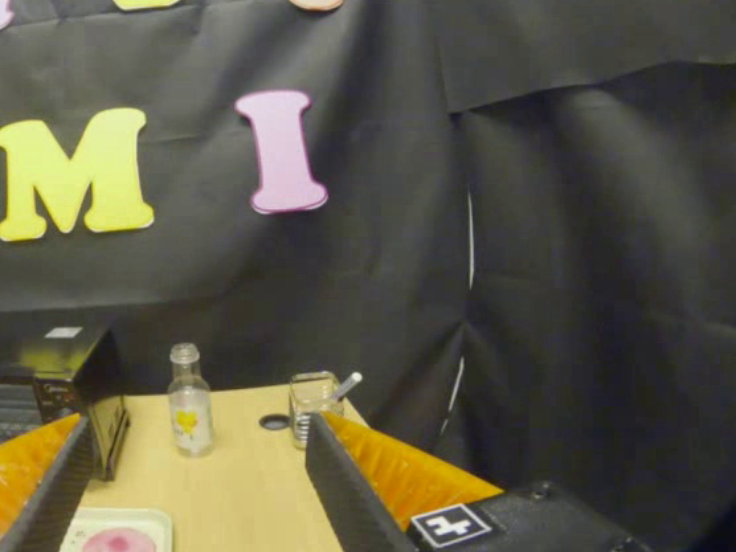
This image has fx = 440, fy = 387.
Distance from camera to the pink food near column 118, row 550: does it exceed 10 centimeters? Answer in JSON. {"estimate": true}
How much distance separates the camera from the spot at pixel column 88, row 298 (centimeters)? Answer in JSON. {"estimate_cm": 75.0}
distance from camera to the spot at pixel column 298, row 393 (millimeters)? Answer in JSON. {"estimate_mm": 631}
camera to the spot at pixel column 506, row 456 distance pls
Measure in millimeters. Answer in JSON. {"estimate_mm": 884}
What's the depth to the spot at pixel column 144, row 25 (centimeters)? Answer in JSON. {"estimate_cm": 72.6}
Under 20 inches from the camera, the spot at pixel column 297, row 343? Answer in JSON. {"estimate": false}
